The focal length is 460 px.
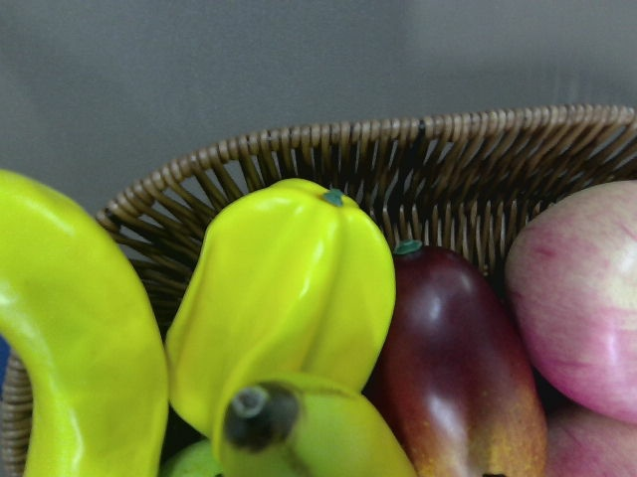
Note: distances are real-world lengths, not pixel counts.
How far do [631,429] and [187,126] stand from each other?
0.658 ft

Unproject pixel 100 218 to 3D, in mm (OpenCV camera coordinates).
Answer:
(-68, -6, 143)

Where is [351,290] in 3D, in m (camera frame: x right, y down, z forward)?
(0.010, 0.016, 0.134)

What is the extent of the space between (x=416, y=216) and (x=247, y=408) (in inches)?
4.87

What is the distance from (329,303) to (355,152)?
0.054 m

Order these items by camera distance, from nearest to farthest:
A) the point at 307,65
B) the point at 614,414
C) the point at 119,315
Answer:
the point at 119,315 < the point at 614,414 < the point at 307,65

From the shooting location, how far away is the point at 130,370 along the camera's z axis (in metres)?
0.126

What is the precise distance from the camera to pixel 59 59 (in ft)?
0.563

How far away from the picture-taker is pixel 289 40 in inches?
7.08

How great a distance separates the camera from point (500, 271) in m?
0.200

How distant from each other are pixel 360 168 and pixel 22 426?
0.147 m

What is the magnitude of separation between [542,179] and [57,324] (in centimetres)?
17.9

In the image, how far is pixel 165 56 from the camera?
0.176 metres

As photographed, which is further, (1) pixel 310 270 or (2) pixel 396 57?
(2) pixel 396 57

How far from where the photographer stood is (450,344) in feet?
0.480

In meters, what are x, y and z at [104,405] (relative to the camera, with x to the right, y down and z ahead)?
(-0.058, 0.046, 0.124)

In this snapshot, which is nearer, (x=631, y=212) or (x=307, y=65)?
(x=631, y=212)

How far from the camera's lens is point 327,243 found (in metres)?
0.128

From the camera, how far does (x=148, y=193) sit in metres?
0.144

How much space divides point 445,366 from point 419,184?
70mm

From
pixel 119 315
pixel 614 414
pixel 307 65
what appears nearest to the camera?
pixel 119 315

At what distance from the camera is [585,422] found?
17.3 cm

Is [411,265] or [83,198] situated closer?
[411,265]
